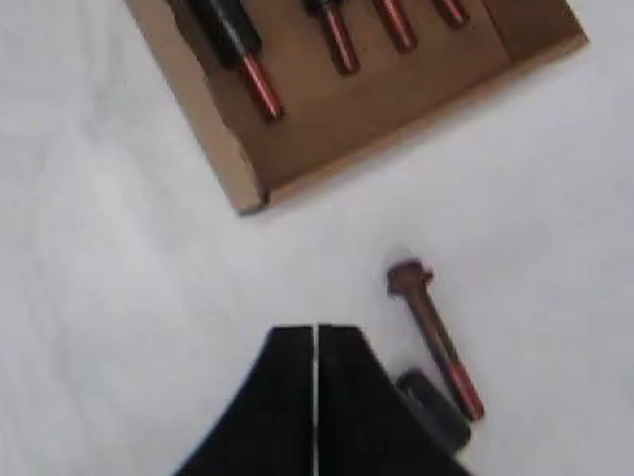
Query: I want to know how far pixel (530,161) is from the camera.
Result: approx. 35.0 cm
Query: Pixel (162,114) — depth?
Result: approx. 30.0 cm
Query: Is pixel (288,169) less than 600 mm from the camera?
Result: yes
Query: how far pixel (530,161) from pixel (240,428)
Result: approx. 28.7 cm
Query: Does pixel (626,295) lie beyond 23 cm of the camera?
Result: yes
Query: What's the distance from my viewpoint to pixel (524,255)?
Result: approx. 34.7 cm
